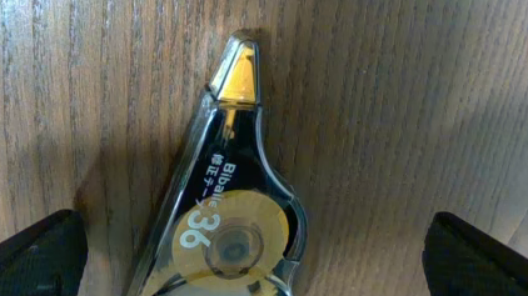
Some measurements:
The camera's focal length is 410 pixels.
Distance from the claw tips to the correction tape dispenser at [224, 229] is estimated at 0.6 centimetres.
